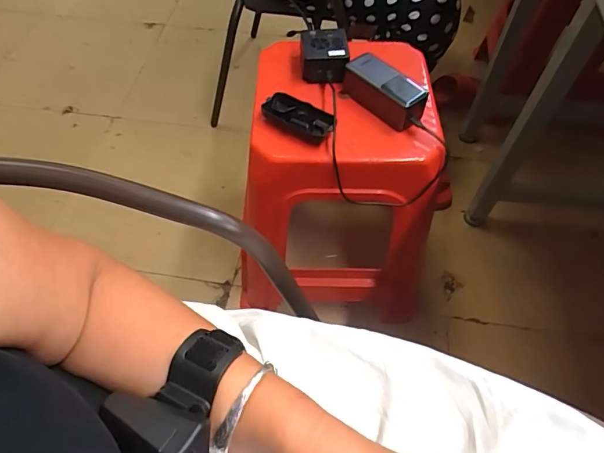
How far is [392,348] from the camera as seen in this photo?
0.363m

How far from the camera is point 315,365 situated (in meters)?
0.377

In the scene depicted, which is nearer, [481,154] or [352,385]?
[352,385]

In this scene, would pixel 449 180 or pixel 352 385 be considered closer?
pixel 352 385

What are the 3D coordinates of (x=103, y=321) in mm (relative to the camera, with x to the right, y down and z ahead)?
(-130, 62, 282)

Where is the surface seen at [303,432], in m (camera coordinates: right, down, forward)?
(0.001, 0.116, 0.245)

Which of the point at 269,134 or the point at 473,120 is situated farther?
the point at 473,120

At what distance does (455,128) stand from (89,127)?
118.9 centimetres

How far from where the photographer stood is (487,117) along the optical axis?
1272mm

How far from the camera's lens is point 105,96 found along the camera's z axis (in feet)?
5.003

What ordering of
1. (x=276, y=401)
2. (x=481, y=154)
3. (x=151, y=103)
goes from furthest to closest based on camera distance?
(x=151, y=103) > (x=481, y=154) > (x=276, y=401)

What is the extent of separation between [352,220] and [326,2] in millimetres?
543

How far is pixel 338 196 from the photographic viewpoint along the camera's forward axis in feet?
2.227

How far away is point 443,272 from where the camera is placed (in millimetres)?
1060

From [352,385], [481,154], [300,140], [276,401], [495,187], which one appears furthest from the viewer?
[481,154]

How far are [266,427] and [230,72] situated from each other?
5.205ft

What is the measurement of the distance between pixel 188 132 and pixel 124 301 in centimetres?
120.7

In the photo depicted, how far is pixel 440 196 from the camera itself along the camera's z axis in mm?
1169

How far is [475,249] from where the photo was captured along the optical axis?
110.9 centimetres

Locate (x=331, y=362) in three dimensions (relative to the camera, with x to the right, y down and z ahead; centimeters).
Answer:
(2.5, 11.6, 37.2)

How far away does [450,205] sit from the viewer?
1.170 metres

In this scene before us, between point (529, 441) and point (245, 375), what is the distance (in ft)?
0.600

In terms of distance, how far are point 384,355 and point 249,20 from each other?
1585 millimetres
